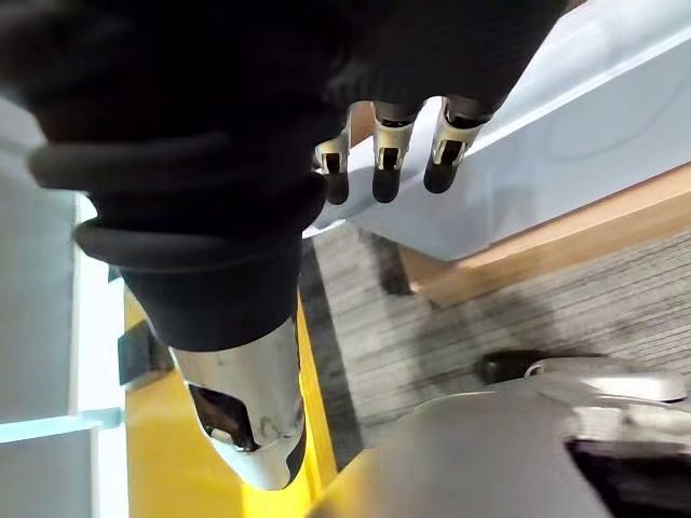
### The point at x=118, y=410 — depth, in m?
1.014 m

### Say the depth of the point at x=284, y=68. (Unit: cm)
4.6 cm

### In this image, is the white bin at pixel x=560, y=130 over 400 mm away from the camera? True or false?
false

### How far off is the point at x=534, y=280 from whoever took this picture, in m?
0.558 m

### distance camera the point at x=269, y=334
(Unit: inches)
3.2 in

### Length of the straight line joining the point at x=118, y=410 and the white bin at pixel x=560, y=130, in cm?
126.3 cm

